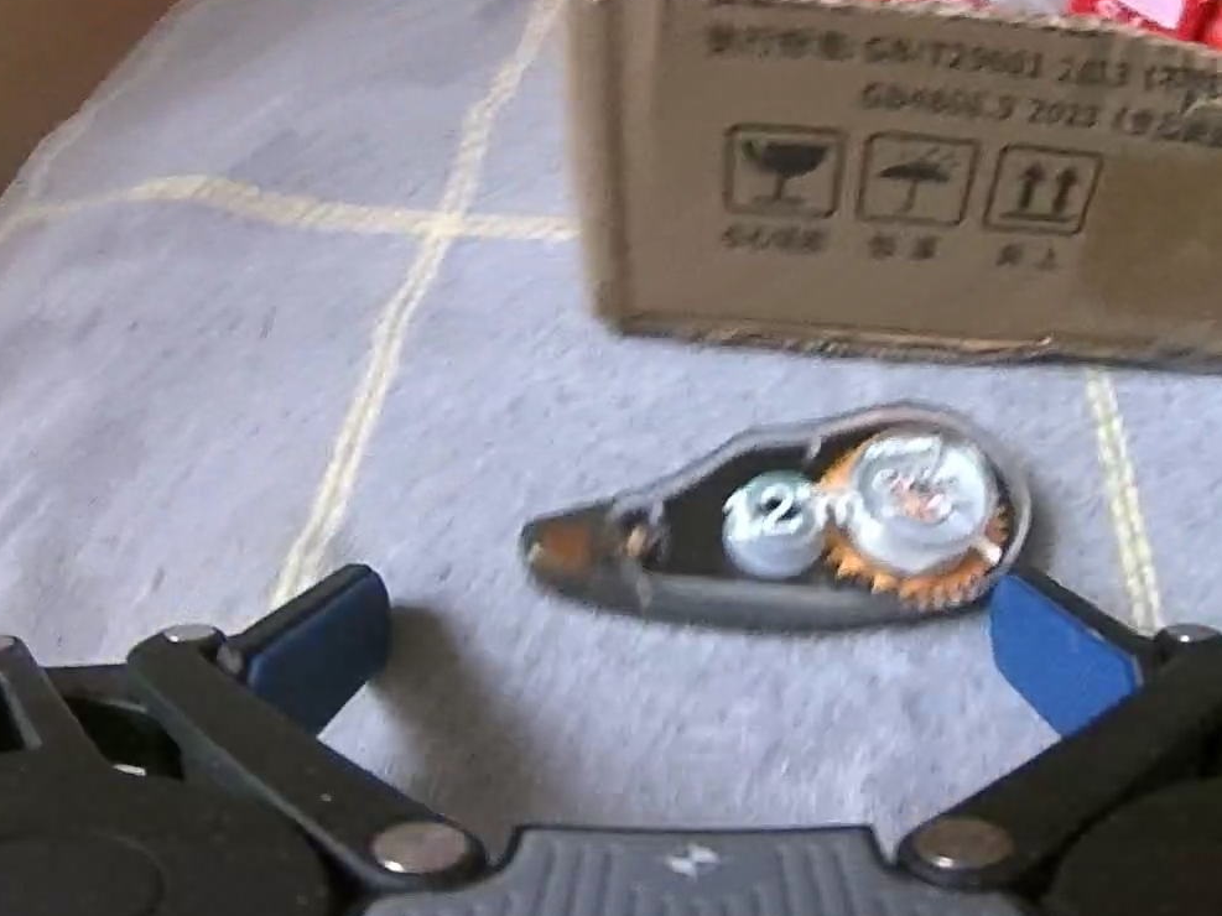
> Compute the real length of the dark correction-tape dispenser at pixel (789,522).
approx. 8.7cm
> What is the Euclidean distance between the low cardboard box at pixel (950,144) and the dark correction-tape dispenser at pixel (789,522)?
approx. 7.0cm
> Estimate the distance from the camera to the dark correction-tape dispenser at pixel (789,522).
approx. 15.0cm
